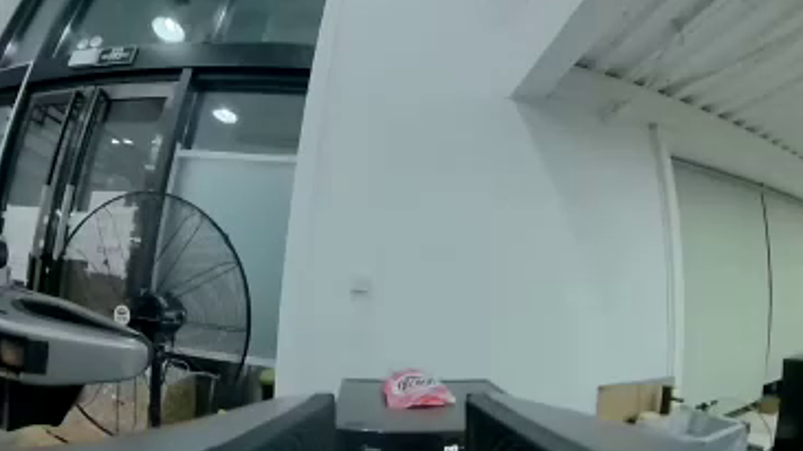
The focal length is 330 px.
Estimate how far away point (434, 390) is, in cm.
104.0
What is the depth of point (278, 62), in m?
2.011
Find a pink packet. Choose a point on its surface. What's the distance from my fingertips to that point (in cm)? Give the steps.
Where the fingertips would meet: at (373, 391), depth ≈ 10.7 cm
Pink packet: at (412, 386), depth ≈ 105.4 cm
Ahead = object depth - fingertip depth = 105.4 - 10.7 = 94.7 cm
Right of the fingertips ≈ 6.9 cm
Down from the fingertips ≈ 45.2 cm
Total distance = √(ahead² + right² + down²) = √(94.7² + 6.9² + 45.2²) = 105.2 cm
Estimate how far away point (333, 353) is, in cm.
151.8
